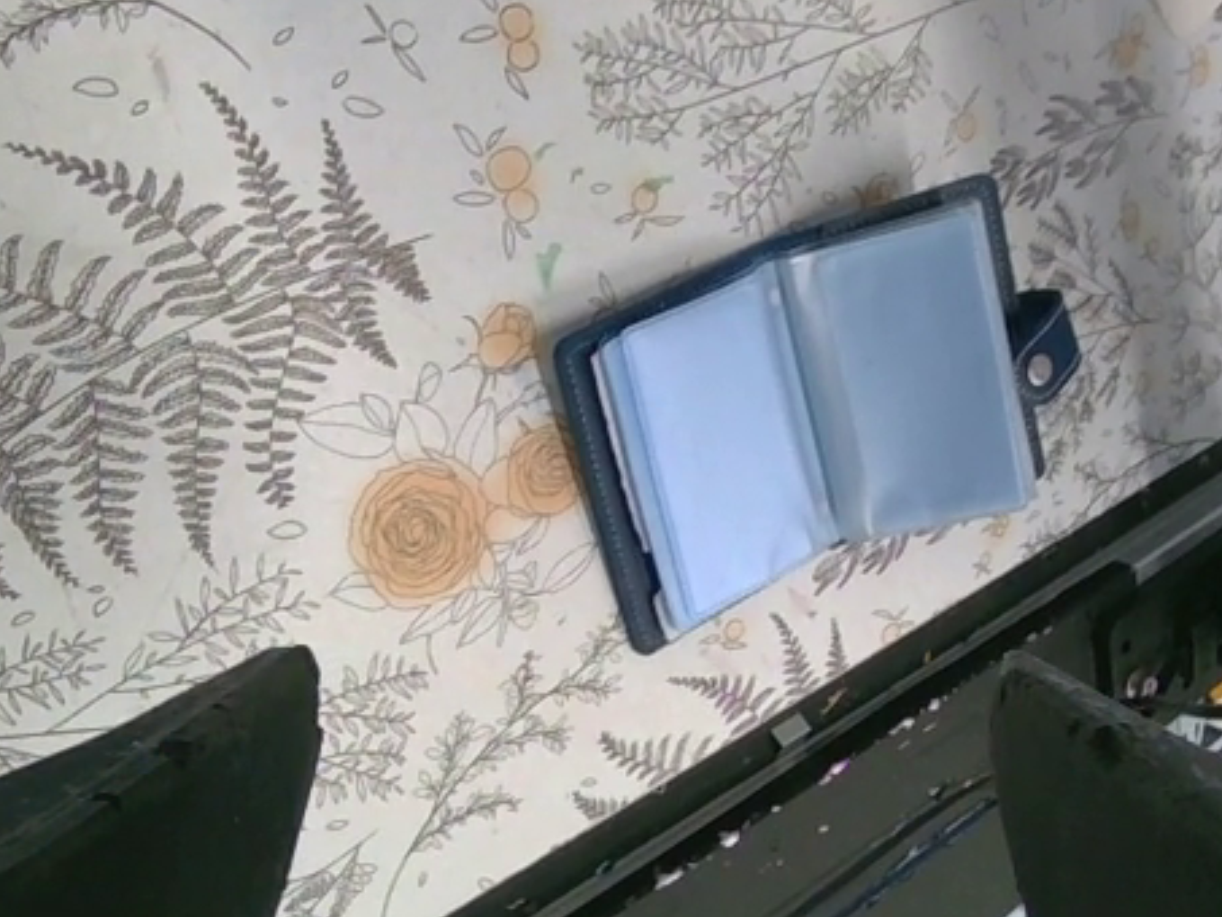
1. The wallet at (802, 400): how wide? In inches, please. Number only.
3.9
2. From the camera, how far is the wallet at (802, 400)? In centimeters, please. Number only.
36.5
